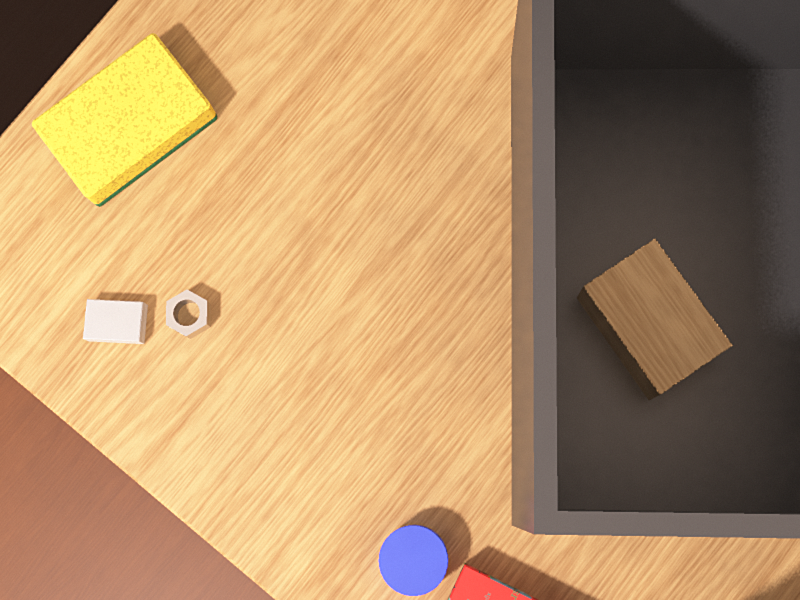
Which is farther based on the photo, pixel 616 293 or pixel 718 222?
pixel 718 222

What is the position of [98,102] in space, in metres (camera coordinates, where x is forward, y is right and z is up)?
(0.773, -0.191, 0.125)

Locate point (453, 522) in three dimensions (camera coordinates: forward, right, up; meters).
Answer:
(0.748, 0.033, -0.136)

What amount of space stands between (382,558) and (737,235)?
0.975ft

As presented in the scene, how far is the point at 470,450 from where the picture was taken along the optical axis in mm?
754

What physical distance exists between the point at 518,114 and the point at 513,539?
256mm

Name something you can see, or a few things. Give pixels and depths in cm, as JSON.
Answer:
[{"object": "sponge", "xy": [125, 120], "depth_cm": 77.0}, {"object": "cylinder", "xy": [413, 560], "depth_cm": 72.0}]

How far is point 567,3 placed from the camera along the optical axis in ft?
2.246

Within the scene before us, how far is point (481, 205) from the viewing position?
779 mm

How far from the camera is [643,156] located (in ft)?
2.548

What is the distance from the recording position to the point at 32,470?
1422mm

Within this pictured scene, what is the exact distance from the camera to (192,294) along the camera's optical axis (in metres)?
0.765

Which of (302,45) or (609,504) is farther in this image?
(302,45)

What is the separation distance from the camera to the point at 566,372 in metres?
0.756

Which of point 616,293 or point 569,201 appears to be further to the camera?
point 569,201

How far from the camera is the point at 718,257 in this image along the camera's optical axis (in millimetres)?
764

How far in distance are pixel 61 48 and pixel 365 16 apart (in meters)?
0.570

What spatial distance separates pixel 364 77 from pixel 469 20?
0.078m
